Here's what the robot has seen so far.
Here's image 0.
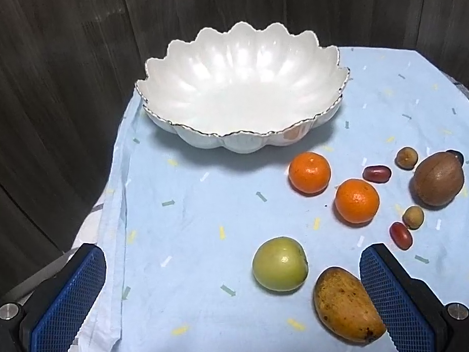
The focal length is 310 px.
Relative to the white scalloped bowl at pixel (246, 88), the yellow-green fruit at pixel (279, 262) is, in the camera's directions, 1.7 cm to the right, 19.3 cm down and 23.9 cm back.
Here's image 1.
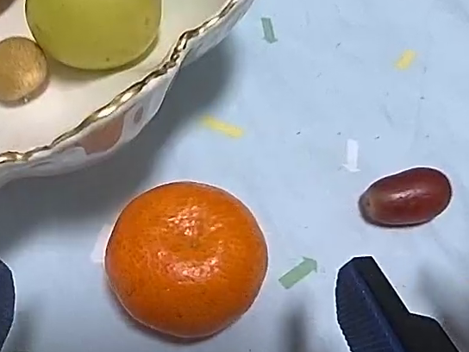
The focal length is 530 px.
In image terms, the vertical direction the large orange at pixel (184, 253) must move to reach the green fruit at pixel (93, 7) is up.
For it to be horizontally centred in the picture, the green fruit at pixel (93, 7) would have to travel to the right.
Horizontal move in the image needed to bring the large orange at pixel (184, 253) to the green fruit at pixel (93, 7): left.
